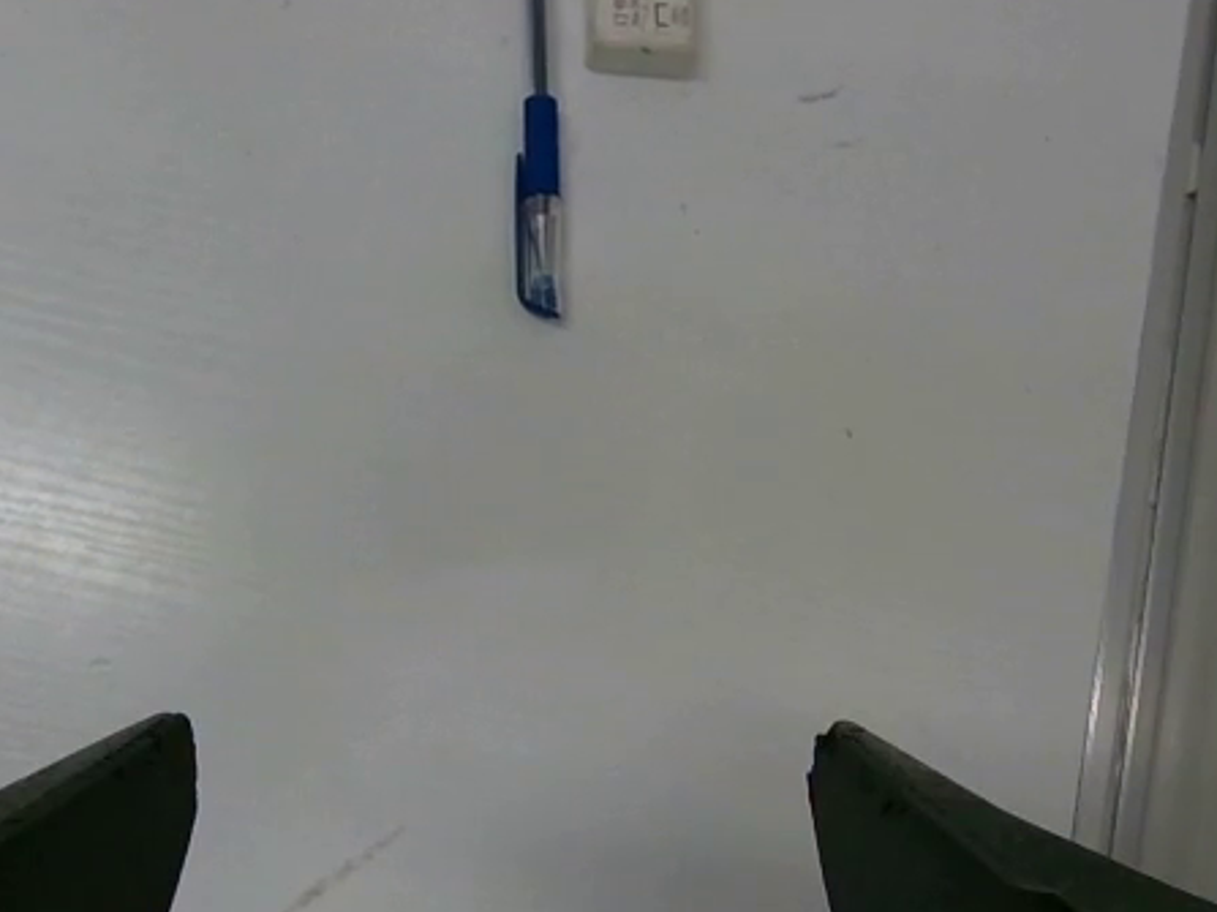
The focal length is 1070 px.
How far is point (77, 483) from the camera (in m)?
0.296
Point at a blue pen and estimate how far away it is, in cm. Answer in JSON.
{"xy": [537, 164], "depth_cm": 31.3}
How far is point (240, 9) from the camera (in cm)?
30.7
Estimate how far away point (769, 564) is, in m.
0.325
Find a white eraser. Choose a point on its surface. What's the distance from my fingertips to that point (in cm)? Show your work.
Where the fingertips would meet: pixel (499, 742), depth ≈ 14.9 cm
White eraser: pixel (641, 1), depth ≈ 31.0 cm
Ahead = object depth - fingertip depth = 31.0 - 14.9 = 16.1 cm
Right of the fingertips ≈ 3.5 cm
Down from the fingertips ≈ -19.6 cm
Total distance = √(ahead² + right² + down²) = √(16.1² + 3.5² + (-19.6)²) = 25.6 cm
